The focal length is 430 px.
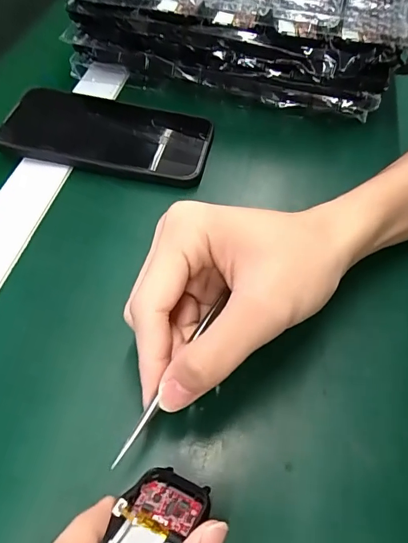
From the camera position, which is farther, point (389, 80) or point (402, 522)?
point (389, 80)

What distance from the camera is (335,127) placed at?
37.6cm

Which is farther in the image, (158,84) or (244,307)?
(158,84)

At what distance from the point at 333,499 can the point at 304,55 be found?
309 millimetres

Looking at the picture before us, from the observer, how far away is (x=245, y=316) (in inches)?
7.48

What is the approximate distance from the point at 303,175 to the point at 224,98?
0.11 m

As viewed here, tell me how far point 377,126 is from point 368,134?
0.01 meters

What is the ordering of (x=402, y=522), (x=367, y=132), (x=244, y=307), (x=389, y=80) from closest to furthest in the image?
1. (x=244, y=307)
2. (x=402, y=522)
3. (x=389, y=80)
4. (x=367, y=132)

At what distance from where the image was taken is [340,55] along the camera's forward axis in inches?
12.68

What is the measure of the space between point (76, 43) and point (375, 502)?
423 mm

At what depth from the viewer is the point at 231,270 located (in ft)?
0.68

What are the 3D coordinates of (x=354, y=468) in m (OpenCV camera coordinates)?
(0.081, 0.105, 0.235)

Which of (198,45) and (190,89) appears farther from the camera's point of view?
(190,89)

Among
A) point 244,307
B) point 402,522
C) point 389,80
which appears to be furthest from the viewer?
point 389,80

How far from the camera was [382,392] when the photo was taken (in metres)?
0.24

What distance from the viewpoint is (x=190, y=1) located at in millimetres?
340

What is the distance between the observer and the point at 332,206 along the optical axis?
0.25 meters

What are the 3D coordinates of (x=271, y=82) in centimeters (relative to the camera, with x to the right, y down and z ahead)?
(5.8, -16.1, 35.4)

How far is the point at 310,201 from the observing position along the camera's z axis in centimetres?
43.5

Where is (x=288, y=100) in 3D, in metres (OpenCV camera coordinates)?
(0.074, -0.152, 0.367)

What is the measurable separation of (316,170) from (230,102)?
106 millimetres

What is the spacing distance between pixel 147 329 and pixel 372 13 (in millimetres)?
308

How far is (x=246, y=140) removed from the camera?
1.258 feet
